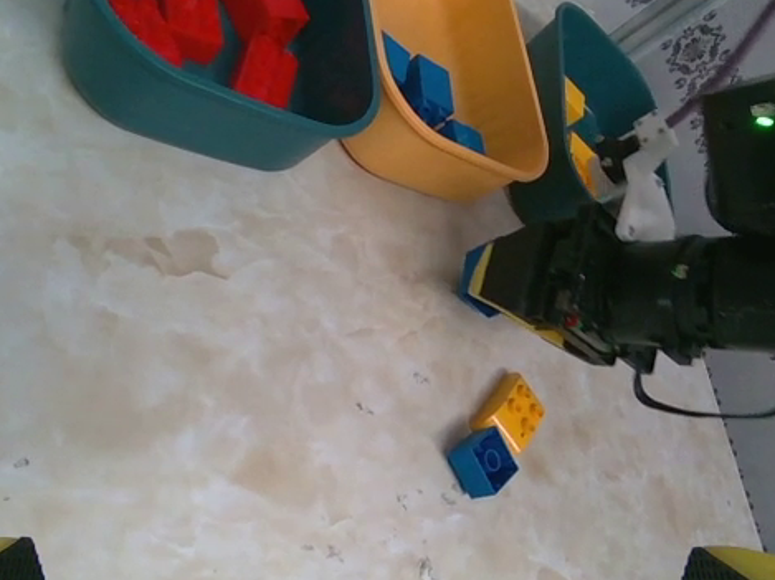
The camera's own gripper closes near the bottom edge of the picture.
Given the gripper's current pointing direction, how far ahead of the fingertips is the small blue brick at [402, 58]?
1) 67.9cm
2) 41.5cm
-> 2
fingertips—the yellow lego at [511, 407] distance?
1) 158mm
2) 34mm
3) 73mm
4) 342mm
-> 4
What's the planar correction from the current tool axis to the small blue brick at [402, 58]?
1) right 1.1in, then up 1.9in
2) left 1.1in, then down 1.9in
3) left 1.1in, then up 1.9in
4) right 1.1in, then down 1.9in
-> 1
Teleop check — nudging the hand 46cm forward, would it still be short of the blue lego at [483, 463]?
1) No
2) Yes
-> 1
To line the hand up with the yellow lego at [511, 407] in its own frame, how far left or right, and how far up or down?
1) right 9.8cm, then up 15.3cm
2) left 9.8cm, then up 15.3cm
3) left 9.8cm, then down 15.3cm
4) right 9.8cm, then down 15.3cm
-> 4
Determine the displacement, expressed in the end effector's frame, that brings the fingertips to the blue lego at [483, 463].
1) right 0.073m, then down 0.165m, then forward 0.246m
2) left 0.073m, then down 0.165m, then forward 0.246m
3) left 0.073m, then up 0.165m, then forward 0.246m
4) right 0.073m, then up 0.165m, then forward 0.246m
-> 1
